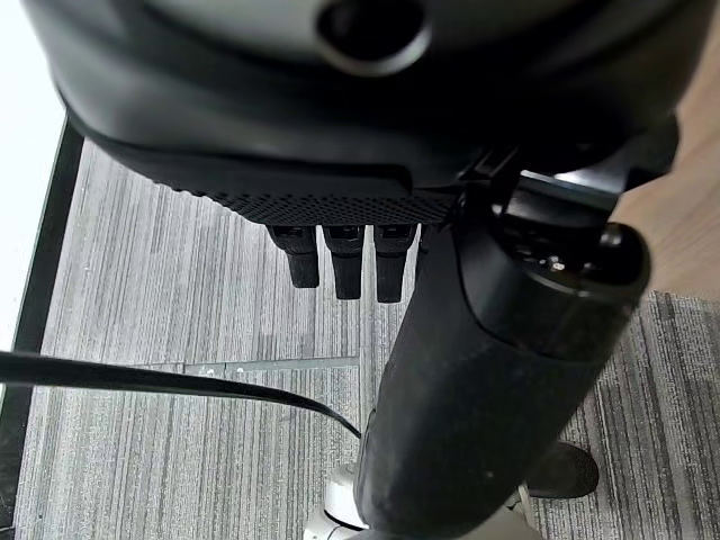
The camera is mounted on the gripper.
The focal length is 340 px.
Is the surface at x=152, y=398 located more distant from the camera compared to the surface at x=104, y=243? No.
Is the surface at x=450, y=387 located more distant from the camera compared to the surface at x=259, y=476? No.
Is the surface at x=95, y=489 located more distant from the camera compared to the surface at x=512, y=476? Yes.
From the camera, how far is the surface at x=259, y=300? 22.5 in.
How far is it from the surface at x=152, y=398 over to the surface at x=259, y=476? 8.7 in.
